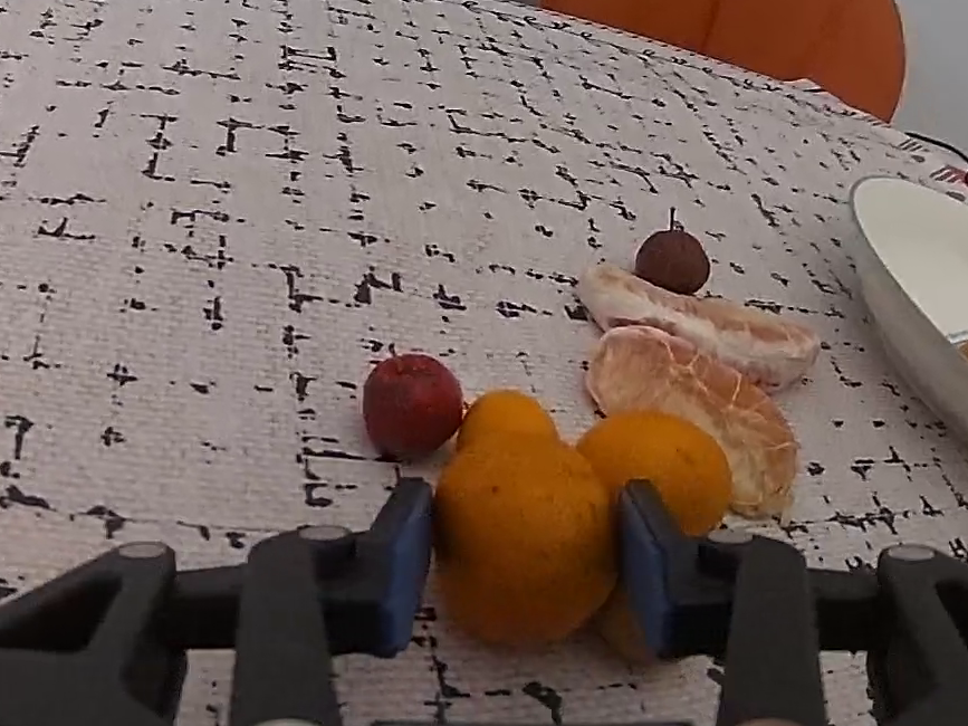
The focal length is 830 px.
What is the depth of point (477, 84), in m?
0.373
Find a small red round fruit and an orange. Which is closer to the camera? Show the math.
Small red round fruit: at (411, 391), depth ≈ 18.9 cm
Orange: at (528, 552), depth ≈ 14.3 cm
Comparison: 14.3 < 18.9
Closer: orange
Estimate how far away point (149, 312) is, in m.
0.197
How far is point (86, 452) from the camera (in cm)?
16.0
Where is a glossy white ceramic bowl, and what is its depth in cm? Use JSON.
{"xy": [943, 269], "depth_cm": 38.5}
